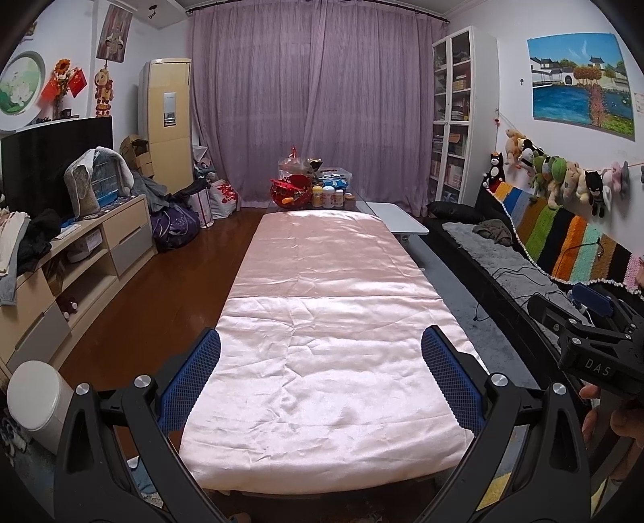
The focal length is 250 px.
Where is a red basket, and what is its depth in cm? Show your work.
Location: (296, 186)
Endpoints: (270, 191), (311, 191)
Span in pixels = 311 − 270 = 41 px
Actual span ≈ 20.5 cm
Distance = focal length × actual span / span in pixels = 250 × 20.5 / 41 = 125.0 cm
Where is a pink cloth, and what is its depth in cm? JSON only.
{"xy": [320, 394], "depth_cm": 35.6}
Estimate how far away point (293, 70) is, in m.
1.892
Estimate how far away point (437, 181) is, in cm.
224.4
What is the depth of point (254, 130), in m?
2.174
